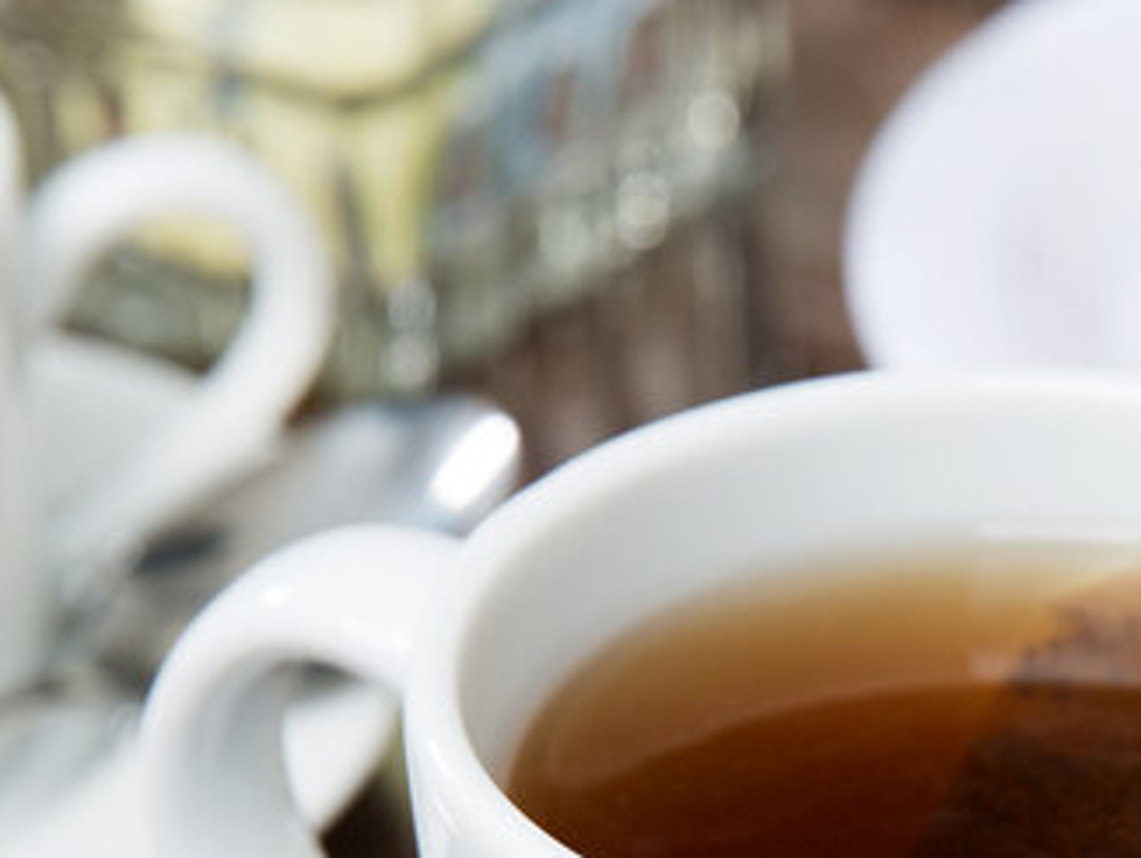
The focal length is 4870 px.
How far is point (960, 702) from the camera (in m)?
0.36
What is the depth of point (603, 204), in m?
0.58
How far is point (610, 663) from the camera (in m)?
0.36
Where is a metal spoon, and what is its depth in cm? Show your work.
Location: (309, 499)
Edge pixels: (85, 653), (505, 414)
Size in pixels = √((505 - 85)² + (653 - 414)²) = 483 px
Physical size ≈ 4.9 cm
Distance from the camera = focal length × physical size / size in pixels = 4870 × 4.9 / 483 = 49.4 cm
